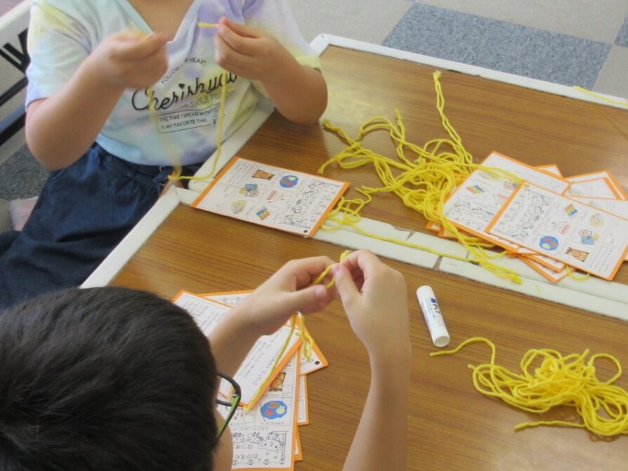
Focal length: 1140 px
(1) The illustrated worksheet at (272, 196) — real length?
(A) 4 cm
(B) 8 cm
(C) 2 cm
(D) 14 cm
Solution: D
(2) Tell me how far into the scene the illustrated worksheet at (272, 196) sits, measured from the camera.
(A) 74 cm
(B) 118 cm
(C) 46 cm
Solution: B
